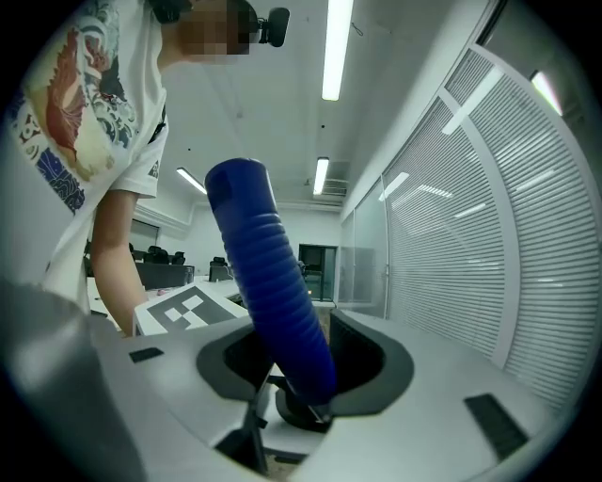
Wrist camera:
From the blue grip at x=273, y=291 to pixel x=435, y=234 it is 1.270 m.
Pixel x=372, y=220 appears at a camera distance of 2.087 m.
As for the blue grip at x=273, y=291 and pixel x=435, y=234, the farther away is pixel x=435, y=234.
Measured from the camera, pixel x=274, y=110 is 1.947 m away.
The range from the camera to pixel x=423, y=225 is 0.984 m.
